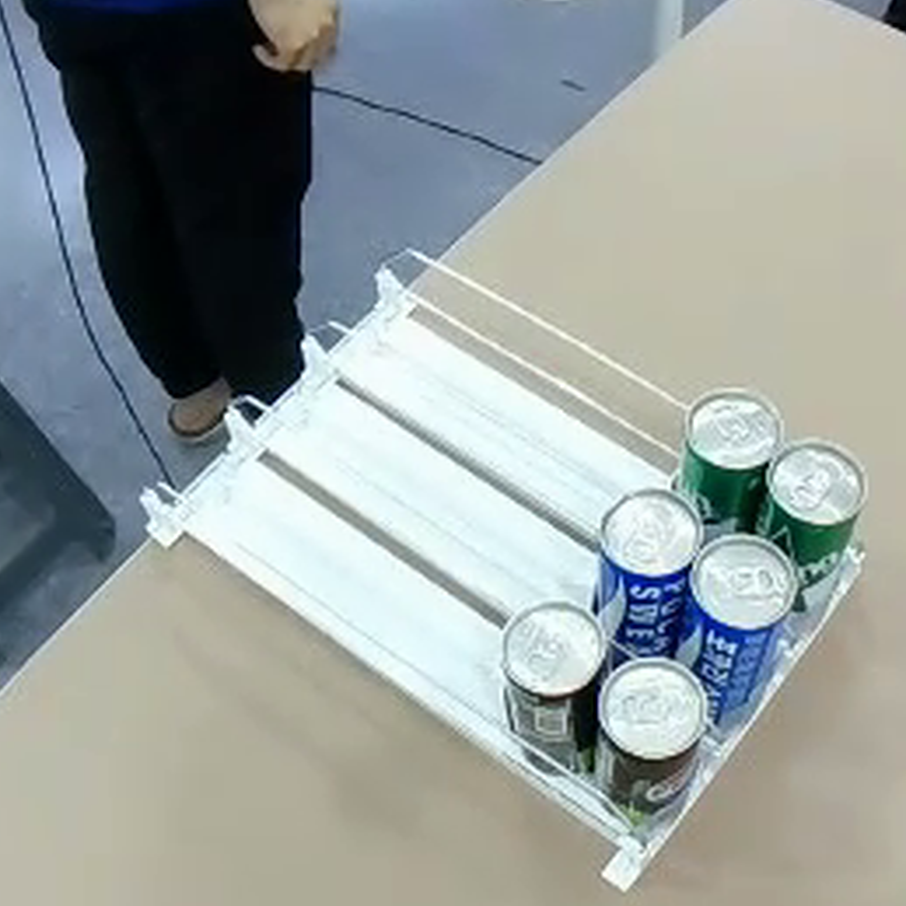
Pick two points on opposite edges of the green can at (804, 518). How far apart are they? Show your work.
Physical span ≈ 4.9 cm
Endpoints: (762, 508), (854, 531)
Span in the image = √((854 - 762)² + (531 - 508)²) = 95 px
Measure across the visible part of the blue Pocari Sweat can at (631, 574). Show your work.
Physical span ≈ 4.3 cm
Endpoints: (601, 572), (688, 578)
Span in the image = √((688 - 601)² + (578 - 572)²) = 87 px
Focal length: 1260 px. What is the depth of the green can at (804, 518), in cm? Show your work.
Distance from the camera = focal length · physical span / span in the image = 1260 · 4.9 / 95 = 65.0 cm
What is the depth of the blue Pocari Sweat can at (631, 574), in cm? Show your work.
Distance from the camera = focal length · physical span / span in the image = 1260 · 4.3 / 87 = 62.3 cm
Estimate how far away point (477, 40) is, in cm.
239.6
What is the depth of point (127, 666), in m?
0.751
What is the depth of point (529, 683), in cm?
60.2
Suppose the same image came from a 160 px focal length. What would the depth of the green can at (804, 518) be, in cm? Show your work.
Distance from the camera = focal length · physical span / span in the image = 160 · 4.9 / 95 = 8.3 cm
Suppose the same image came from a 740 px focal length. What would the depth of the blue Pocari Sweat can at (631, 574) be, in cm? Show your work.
Distance from the camera = focal length · physical span / span in the image = 740 · 4.3 / 87 = 36.6 cm
